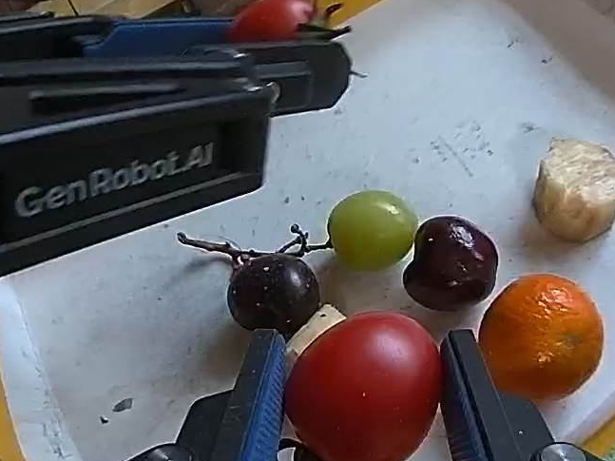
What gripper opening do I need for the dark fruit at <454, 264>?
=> 2.6 cm
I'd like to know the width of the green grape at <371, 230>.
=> 2.7 cm
